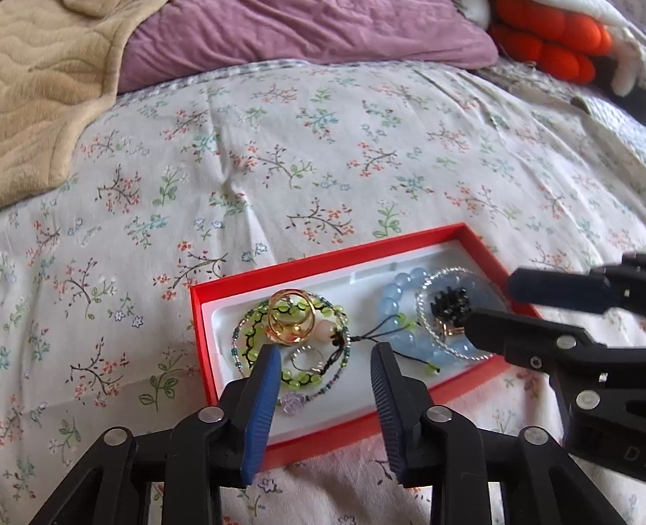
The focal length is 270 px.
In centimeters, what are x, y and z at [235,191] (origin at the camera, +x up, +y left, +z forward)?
(6.6, 8.1, 28.8)

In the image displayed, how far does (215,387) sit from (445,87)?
483 mm

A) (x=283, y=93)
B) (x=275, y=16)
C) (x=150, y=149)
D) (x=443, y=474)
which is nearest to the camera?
(x=443, y=474)

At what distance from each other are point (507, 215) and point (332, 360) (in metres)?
0.24

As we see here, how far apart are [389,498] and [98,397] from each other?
19.0 cm

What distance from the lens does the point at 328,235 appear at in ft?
0.86

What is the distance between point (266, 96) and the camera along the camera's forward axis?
0.35 m

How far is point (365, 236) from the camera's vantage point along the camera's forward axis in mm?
262

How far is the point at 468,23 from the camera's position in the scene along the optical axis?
544 millimetres

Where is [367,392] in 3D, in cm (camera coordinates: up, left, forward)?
(-6.4, -2.1, 14.9)

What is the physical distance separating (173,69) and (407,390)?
58.7 cm

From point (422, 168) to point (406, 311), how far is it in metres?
0.20

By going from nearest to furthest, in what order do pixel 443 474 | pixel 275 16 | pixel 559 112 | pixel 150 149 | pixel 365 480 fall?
pixel 443 474 < pixel 365 480 < pixel 150 149 < pixel 559 112 < pixel 275 16

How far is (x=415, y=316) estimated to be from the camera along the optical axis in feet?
0.57

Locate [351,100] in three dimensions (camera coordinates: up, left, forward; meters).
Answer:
(0.197, -0.034, 0.359)

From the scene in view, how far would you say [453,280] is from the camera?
0.19 metres

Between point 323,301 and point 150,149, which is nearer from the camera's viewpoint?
point 323,301

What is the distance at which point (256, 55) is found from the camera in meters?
0.47

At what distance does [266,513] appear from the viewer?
0.426 feet

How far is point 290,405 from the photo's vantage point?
0.465 ft

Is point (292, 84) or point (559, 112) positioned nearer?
point (292, 84)

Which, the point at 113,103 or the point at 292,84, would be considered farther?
the point at 113,103

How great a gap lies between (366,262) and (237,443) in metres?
0.14
